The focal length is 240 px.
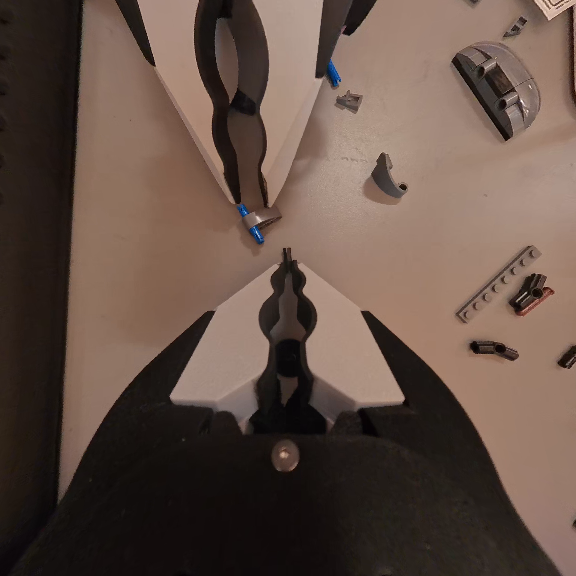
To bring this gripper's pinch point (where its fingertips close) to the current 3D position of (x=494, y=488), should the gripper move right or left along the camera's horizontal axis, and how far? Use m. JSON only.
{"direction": "right", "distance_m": 0.041}

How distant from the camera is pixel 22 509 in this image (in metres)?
0.137

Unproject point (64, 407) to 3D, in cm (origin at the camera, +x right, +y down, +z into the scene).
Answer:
(-14.2, 7.6, 15.3)

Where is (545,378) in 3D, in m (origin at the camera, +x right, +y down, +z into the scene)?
(0.161, 0.057, 0.152)

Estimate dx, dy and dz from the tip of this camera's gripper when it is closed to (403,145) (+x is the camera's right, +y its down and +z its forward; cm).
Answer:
(7.6, -7.9, 0.7)

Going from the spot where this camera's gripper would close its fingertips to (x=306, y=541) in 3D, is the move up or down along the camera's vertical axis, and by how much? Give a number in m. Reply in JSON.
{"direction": "down", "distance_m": 0.056}

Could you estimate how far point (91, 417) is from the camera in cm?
15.3

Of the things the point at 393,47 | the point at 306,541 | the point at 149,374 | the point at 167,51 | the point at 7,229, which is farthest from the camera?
the point at 393,47

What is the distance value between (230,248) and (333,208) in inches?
2.83

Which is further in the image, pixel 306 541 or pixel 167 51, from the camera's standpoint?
pixel 167 51

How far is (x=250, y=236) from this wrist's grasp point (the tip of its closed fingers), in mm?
31

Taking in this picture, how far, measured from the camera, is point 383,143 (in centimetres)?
15.9

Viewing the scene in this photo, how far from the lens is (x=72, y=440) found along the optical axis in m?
0.152

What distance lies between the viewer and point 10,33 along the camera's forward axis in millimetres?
142

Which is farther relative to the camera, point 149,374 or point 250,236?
point 250,236

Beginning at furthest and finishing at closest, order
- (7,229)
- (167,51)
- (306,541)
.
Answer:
(7,229)
(167,51)
(306,541)

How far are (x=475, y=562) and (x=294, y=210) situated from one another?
15.5cm

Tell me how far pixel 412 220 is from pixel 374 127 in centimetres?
6.7

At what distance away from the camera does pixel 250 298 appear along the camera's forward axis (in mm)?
101

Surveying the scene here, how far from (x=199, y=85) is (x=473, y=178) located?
0.553ft

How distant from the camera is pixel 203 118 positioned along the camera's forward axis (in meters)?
0.108

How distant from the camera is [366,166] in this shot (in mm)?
159

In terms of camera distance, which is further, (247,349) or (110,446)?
(247,349)

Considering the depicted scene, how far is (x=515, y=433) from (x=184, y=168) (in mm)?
270

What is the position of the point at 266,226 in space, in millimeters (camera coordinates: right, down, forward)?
(-14, -40, 156)

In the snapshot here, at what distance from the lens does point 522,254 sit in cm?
15.3

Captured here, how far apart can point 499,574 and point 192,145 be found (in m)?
0.208
